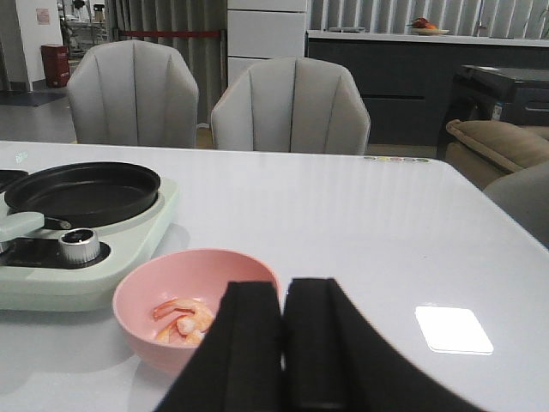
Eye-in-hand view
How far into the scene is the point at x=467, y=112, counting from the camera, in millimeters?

1992 millimeters.

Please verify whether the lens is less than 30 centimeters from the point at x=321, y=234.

No.

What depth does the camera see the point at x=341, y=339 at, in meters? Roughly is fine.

0.08 meters.

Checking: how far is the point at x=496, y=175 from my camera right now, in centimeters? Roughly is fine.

136 centimeters.

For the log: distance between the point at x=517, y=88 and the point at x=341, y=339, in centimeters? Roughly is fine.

189 centimeters.

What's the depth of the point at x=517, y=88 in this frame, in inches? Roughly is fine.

65 inches.

